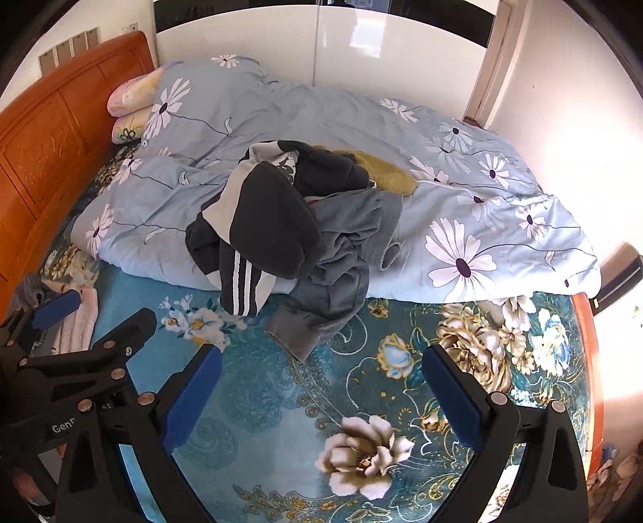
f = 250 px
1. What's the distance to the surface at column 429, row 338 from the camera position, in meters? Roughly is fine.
0.45
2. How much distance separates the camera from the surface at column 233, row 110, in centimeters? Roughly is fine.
68
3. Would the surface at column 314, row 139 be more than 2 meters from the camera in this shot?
no
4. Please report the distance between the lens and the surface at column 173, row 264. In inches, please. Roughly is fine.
17
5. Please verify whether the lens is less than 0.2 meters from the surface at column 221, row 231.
no
